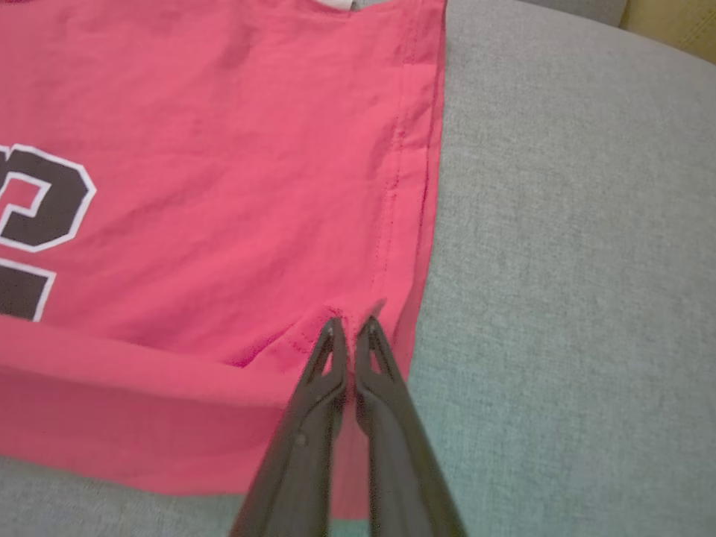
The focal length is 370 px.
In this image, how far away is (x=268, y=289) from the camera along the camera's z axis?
14.8 cm

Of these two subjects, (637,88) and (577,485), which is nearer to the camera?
(577,485)

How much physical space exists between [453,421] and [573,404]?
0.174 ft

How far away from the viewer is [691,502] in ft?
0.478

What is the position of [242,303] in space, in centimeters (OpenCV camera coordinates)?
(-4.6, 1.4, 14.5)

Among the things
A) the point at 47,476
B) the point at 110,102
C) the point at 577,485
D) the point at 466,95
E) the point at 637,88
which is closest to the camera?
the point at 47,476

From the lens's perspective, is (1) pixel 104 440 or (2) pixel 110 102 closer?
(1) pixel 104 440

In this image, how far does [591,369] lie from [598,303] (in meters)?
0.031

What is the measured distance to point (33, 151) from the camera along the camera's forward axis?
6.13 inches

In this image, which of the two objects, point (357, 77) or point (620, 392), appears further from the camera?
point (357, 77)

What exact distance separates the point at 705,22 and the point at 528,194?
0.305 meters

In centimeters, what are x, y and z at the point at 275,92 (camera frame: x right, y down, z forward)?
(-4.1, -8.6, 18.5)

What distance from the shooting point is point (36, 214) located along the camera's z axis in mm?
146

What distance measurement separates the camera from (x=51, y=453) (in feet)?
0.394

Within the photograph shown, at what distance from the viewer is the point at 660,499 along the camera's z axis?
144 mm

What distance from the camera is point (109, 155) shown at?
0.162 meters

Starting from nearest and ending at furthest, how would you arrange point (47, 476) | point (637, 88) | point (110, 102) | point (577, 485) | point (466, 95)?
point (47, 476) → point (577, 485) → point (110, 102) → point (466, 95) → point (637, 88)

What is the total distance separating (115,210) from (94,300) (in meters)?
0.040

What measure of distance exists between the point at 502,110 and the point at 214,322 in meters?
0.179

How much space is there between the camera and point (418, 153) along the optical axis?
0.179 m

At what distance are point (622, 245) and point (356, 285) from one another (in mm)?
133

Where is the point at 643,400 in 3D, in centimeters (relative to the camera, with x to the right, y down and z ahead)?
(12.4, 5.8, 15.6)

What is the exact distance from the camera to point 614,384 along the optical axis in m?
0.157
